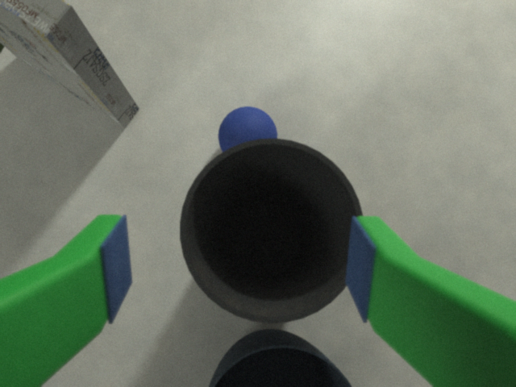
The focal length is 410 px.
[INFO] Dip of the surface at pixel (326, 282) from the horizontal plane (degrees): 83°
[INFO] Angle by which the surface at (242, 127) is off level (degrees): 11°
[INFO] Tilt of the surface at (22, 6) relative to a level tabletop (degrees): 0°
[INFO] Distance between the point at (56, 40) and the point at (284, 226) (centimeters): 19 centimeters
